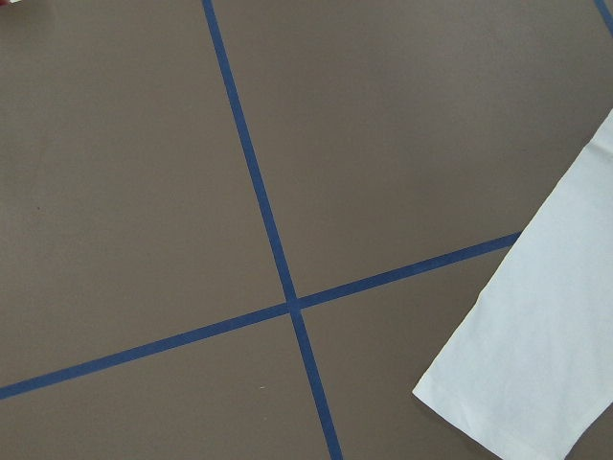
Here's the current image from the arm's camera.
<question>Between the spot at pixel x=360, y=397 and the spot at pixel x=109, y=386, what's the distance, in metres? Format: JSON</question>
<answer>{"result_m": 0.220}</answer>
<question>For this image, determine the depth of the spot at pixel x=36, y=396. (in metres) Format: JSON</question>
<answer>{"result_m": 0.389}</answer>
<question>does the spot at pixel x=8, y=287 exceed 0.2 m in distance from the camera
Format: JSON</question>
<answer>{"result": true}</answer>
